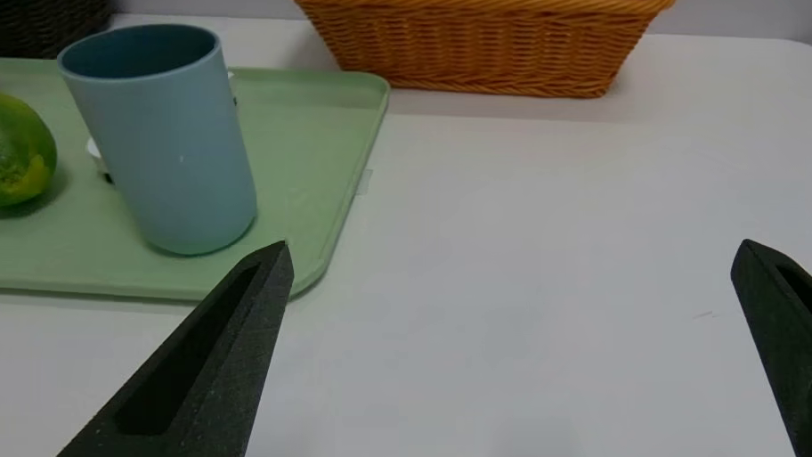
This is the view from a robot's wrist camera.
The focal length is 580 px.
How far away from the viewer does the tray at (61, 243) sit?
A. 589 mm
B. 332 mm
B.
Measure the tray at (61, 243) to the grey-blue cup at (200, 215), straight line.
A. 210 mm
B. 99 mm
B.
Can you estimate how wide the grey-blue cup at (200, 215) actually is?
A. 127 mm
B. 65 mm
B.
From end to end, how long is the grey-blue cup at (200, 215)?
A. 120 mm
B. 71 mm
C. 42 mm
A.
